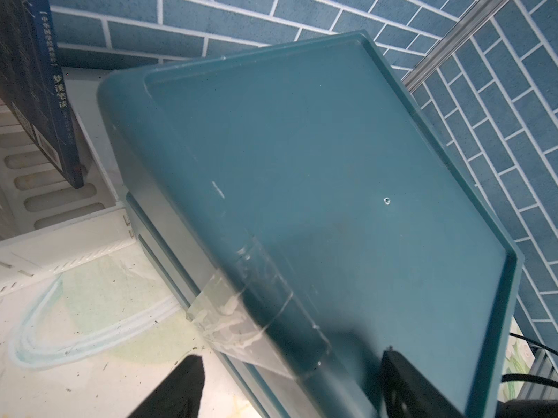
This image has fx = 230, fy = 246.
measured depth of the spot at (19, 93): 211 mm.
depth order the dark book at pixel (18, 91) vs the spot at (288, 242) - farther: The dark book at pixel (18, 91).
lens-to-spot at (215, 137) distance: 103 mm.
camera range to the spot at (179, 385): 75 mm.
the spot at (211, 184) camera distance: 90 mm.
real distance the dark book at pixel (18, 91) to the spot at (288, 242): 266 mm.
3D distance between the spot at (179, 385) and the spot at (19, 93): 269 mm.
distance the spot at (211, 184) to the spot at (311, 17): 423 mm.
